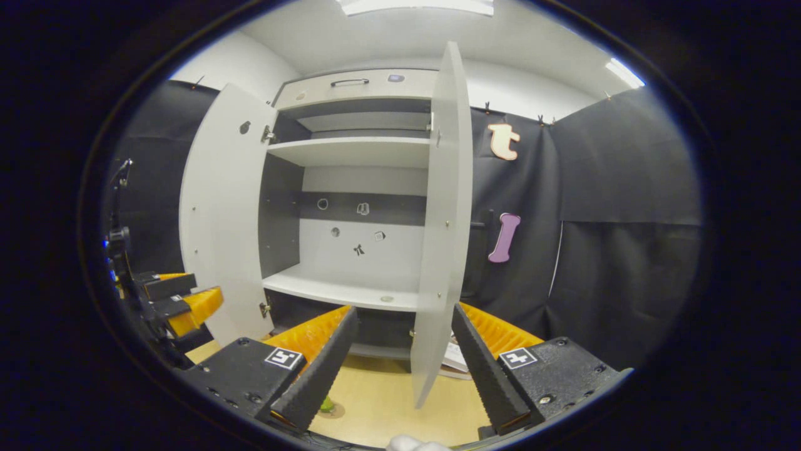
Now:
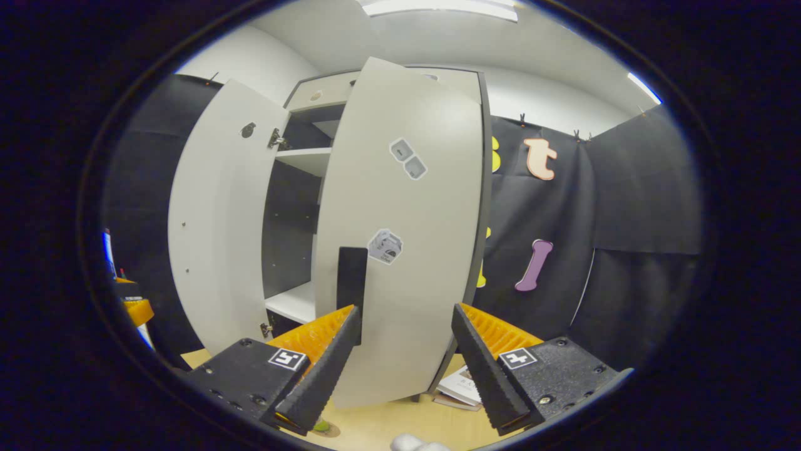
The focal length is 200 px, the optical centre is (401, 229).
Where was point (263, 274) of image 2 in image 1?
[260, 257]
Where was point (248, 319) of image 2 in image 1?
[247, 300]
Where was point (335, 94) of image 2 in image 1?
[318, 94]
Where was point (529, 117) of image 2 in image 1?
[493, 105]
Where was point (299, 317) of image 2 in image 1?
[293, 290]
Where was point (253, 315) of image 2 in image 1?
[252, 295]
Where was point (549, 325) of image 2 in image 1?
[528, 298]
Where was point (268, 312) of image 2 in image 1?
[265, 291]
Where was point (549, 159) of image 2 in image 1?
[512, 141]
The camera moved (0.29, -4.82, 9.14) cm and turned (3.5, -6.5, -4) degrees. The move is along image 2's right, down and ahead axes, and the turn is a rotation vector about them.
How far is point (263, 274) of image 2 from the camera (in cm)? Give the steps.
In image 1: (260, 257)
Lens distortion: too large to triangulate
Depth ≈ 43.2 cm
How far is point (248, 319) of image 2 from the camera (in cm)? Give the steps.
In image 1: (247, 300)
Lens distortion: too large to triangulate
Depth ≈ 35.0 cm
